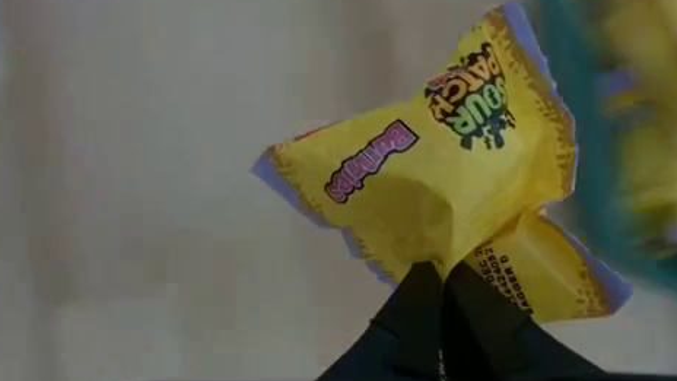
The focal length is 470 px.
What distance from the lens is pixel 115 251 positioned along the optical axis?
0.175 metres

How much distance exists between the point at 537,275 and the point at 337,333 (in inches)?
3.71

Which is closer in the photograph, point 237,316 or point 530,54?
point 530,54

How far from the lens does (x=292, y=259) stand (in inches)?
7.08

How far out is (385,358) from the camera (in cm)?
6.2

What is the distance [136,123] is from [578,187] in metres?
0.174

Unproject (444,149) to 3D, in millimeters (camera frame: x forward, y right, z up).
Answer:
(96, 22, 8)

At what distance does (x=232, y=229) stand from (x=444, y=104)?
10.6cm

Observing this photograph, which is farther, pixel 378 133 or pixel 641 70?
pixel 641 70

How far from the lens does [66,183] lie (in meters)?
0.175

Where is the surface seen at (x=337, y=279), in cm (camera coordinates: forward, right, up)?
(18.1, 0.0, -3.4)

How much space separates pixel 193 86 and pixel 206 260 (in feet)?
0.209

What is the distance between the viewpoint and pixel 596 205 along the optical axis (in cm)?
18.4

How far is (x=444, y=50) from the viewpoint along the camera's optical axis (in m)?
0.188

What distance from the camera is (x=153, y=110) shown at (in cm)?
17.8

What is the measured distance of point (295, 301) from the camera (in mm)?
179

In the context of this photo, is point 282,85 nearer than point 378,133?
No

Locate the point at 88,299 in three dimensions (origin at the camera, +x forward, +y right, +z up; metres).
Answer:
(0.174, -0.087, -0.038)

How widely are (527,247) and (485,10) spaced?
0.402 feet

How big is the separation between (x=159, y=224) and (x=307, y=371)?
0.250ft

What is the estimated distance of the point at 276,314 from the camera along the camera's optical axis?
178 mm
